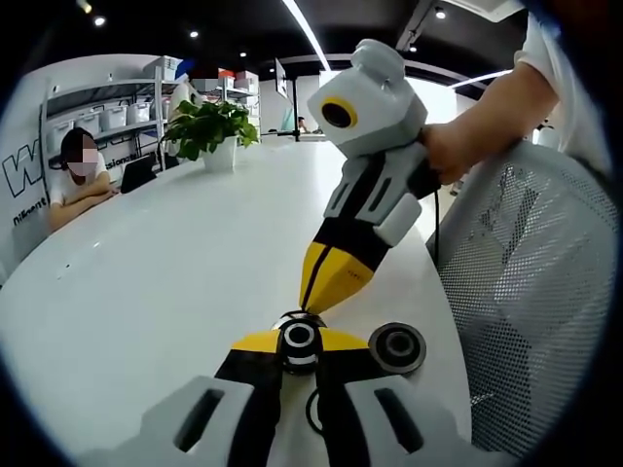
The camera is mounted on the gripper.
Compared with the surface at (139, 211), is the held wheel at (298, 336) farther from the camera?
nope
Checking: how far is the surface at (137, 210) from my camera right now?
roughly 40.5 centimeters
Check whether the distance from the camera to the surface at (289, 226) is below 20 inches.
yep
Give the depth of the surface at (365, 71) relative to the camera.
roughly 10.1 centimeters
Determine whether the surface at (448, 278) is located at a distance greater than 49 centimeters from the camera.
nope
